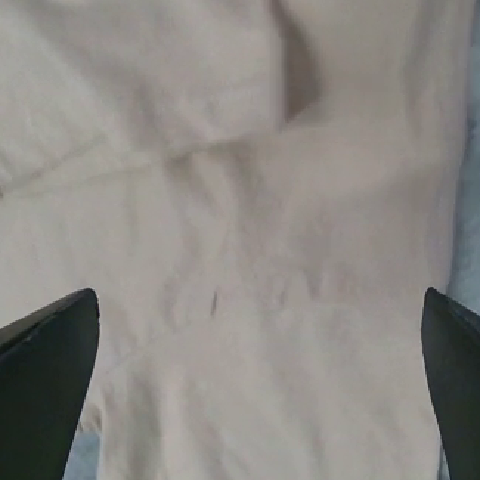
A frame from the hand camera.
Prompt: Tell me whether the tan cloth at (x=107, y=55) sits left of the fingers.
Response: yep

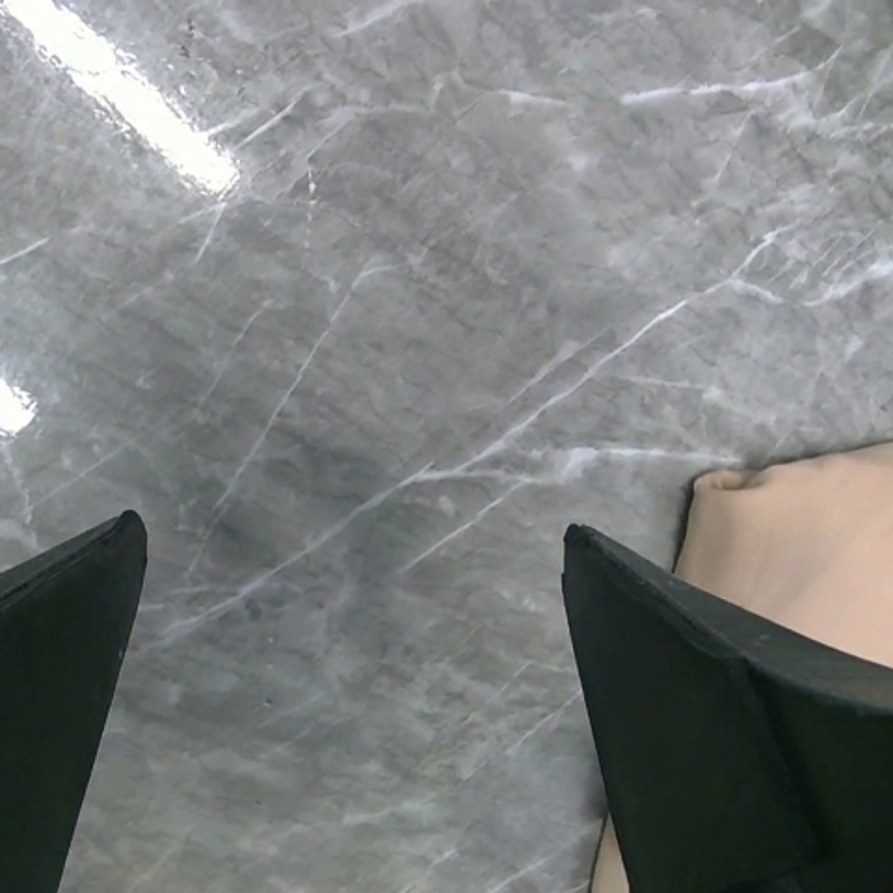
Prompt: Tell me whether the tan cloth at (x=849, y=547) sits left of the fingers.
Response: nope

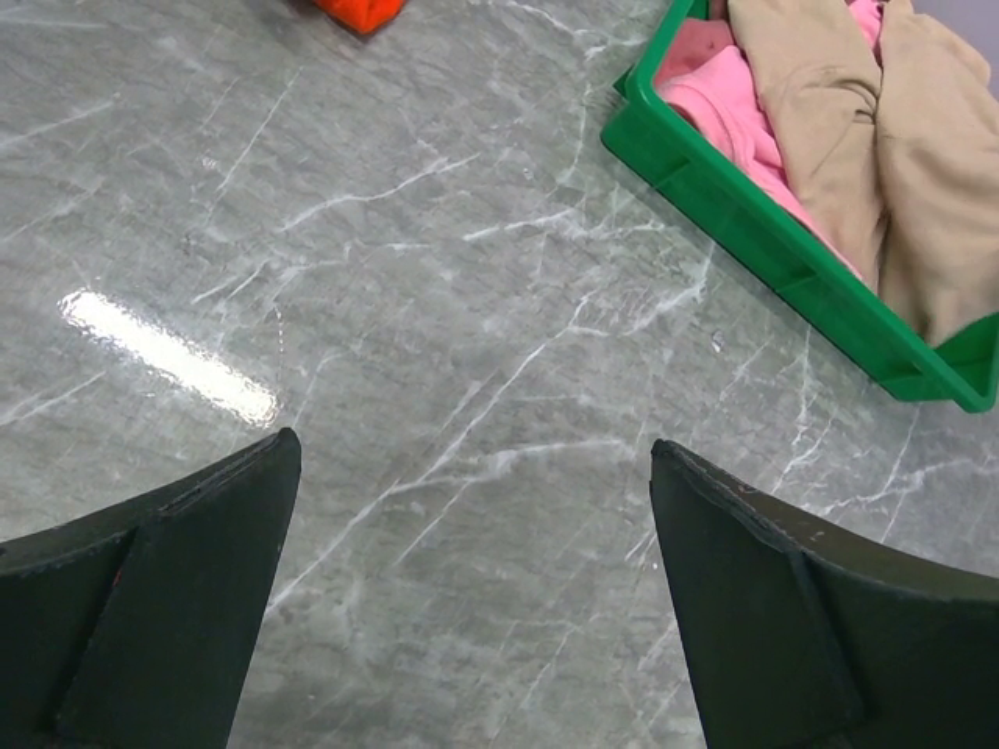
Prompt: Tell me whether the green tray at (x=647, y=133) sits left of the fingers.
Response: nope

